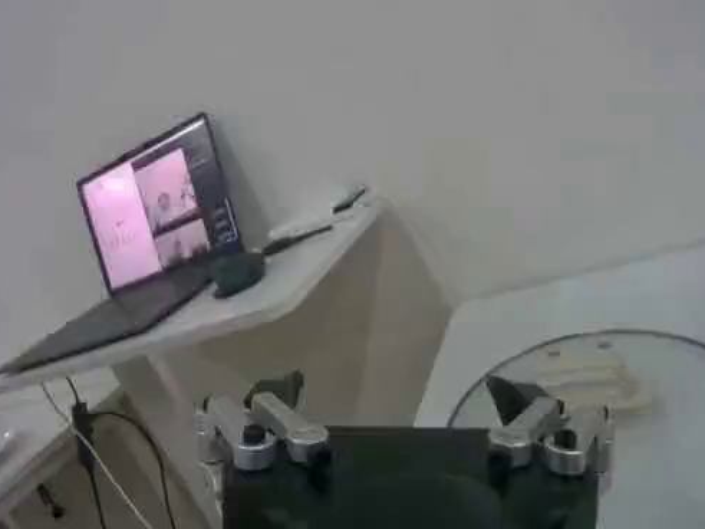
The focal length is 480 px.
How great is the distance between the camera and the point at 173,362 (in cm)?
110.3

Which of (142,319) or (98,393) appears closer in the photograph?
(142,319)

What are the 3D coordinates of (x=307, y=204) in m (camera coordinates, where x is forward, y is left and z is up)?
(0.845, 0.078, 0.105)

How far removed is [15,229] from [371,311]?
0.903 meters

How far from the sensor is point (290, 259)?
650 millimetres

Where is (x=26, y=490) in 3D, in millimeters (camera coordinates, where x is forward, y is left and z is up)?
(1062, 712, -495)

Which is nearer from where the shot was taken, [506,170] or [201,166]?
[506,170]

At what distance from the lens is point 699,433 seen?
0.370 metres

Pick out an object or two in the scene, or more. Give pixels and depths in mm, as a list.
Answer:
- open laptop [152,216]: 937 mm

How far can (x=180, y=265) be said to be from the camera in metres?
0.913

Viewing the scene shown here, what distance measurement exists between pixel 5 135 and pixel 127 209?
36.3 centimetres

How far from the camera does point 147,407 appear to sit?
1.007m

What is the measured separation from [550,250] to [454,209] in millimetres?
161

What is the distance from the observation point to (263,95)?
80.7cm

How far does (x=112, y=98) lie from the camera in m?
0.928

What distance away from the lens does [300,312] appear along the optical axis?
3.028ft

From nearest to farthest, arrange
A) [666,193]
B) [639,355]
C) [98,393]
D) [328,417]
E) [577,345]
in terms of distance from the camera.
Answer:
[639,355]
[577,345]
[666,193]
[328,417]
[98,393]

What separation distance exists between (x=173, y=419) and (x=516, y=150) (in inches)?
33.79
